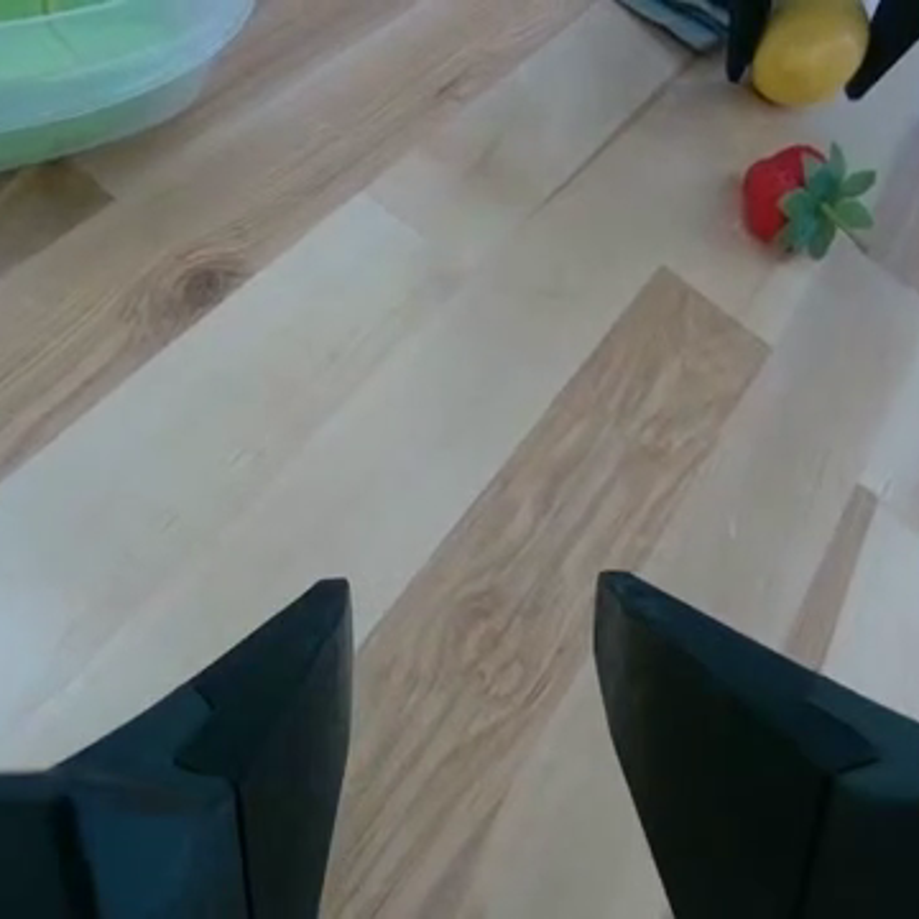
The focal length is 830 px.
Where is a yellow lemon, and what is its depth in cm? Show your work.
Position in the image: (813, 47)
Endpoints: (756, 53), (864, 53)
Span in pixels = 864 - 756 = 108 px
Actual span ≈ 3.9 cm
Distance = focal length · actual span / span in pixels = 830 · 3.9 / 108 = 30.0 cm
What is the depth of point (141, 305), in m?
0.22
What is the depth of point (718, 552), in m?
0.23
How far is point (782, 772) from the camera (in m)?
0.06
